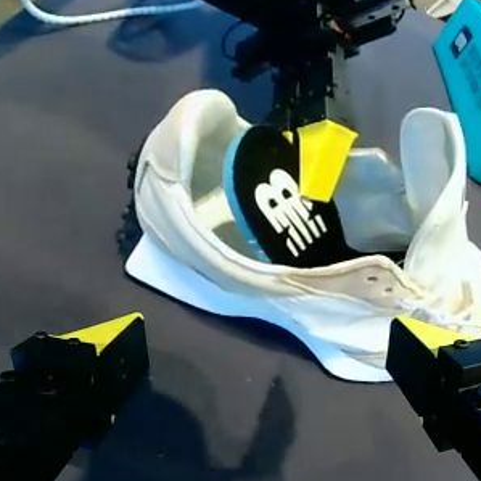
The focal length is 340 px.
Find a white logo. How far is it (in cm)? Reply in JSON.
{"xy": [287, 211], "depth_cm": 15.8}
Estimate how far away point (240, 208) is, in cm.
14.3
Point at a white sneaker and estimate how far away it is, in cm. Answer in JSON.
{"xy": [193, 253], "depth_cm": 15.1}
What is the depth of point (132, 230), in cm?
22.4
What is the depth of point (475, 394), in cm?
5.6
